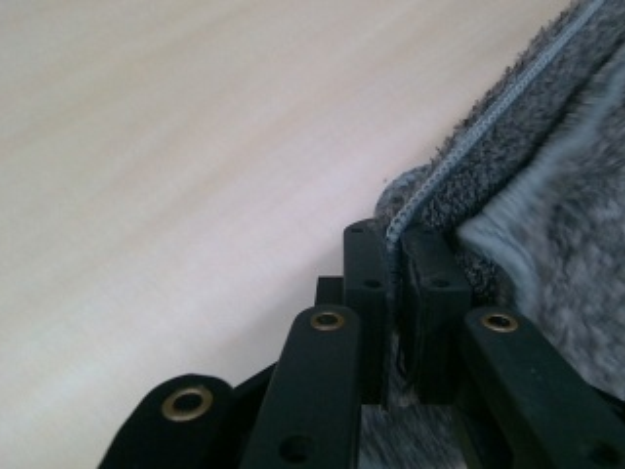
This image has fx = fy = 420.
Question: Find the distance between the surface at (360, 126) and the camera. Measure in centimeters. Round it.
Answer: 22cm, roughly.

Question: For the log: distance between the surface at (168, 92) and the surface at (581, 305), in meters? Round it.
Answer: Approximately 0.22m.

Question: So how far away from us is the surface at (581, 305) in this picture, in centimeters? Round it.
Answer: Maybe 14cm.

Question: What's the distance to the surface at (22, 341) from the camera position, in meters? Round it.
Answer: I'd estimate 0.18m.

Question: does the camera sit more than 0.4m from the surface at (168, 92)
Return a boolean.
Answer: false

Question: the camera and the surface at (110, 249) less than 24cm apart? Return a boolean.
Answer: true

